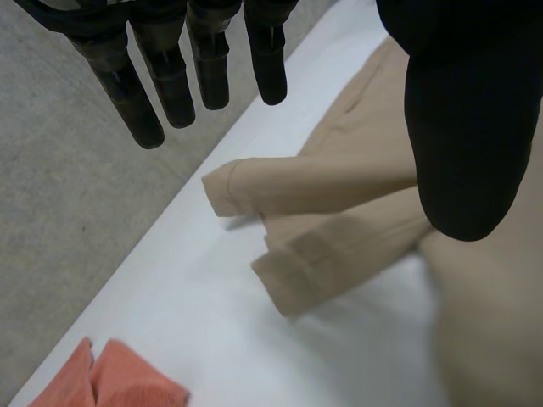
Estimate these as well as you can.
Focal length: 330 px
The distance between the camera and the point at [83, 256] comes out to 64.3 cm.
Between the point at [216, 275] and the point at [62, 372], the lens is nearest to the point at [216, 275].
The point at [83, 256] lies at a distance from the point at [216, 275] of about 39.0 cm.
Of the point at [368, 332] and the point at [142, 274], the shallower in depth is the point at [368, 332].
